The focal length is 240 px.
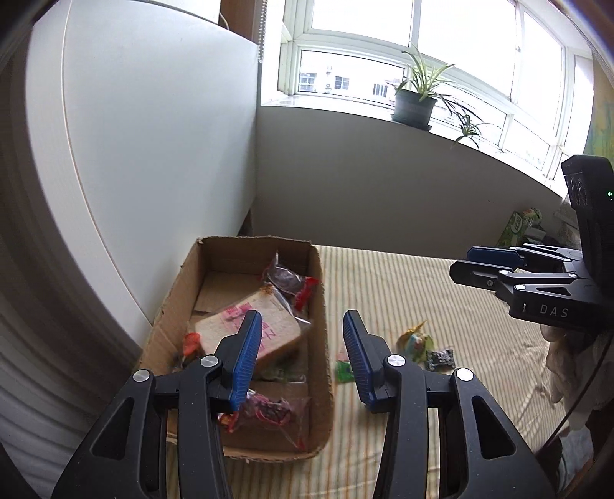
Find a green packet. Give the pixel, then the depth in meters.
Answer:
(344, 370), 0.241 meters

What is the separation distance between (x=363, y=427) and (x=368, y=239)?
75.6 centimetres

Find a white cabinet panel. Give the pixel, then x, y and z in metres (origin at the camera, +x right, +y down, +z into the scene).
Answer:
(154,154), at (-0.171, -0.117, 0.215)

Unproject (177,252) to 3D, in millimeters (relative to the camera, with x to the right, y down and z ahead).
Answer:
(-182, -5, 312)

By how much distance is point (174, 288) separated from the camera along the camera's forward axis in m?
0.238

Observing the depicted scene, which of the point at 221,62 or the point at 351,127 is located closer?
the point at 221,62

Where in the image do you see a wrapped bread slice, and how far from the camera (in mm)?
[273, 338], 227 mm

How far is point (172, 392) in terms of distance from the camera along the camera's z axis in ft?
0.201

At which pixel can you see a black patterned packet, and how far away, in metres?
(441, 359), 0.246 metres

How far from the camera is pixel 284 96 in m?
1.089

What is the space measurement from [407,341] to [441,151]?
678mm

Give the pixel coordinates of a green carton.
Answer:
[522,227]

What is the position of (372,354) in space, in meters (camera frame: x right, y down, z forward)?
(0.026, 0.037, 0.081)

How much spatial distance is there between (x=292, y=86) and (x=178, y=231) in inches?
47.93

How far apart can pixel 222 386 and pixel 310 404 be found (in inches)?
7.00

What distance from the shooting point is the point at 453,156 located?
0.639m

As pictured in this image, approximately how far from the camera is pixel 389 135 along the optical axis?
0.630 metres

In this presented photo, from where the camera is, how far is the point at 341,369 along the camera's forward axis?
0.795 feet

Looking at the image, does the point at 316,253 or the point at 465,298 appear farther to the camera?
the point at 465,298

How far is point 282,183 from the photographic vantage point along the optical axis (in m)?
0.762

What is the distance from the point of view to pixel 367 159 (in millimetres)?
687

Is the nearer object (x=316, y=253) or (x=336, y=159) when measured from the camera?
(x=316, y=253)

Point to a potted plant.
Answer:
[416,104]
